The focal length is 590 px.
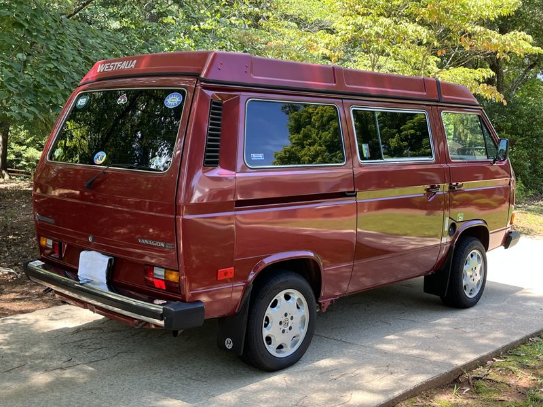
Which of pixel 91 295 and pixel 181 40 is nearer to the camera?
pixel 91 295

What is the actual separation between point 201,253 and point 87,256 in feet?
3.47

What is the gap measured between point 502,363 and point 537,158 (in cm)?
1537

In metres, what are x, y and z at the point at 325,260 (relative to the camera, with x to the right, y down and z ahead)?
(0.44, 0.47, 4.84)

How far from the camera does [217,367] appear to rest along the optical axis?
15.1 ft

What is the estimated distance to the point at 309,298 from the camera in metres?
4.70

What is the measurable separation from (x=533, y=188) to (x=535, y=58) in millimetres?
5404

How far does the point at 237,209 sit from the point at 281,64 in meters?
1.25

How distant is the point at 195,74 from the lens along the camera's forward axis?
410 cm

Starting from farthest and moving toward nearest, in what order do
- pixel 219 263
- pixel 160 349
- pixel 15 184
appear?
pixel 15 184
pixel 160 349
pixel 219 263

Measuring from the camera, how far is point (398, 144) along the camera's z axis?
5.61m

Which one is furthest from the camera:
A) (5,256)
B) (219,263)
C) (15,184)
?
(15,184)

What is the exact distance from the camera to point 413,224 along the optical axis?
224 inches

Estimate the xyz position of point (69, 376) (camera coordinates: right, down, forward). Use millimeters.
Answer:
(-1462, 1256, 4289)

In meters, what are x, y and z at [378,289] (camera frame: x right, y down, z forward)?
(1.29, 1.03, 7.14)

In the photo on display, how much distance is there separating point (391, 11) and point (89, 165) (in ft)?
30.3

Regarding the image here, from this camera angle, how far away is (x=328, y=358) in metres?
4.85

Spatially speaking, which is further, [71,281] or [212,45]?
[212,45]

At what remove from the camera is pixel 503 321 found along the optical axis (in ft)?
19.6

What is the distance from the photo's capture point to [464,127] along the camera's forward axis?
6488 millimetres

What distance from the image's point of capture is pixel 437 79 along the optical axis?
6320mm

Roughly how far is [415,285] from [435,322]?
4.89 ft
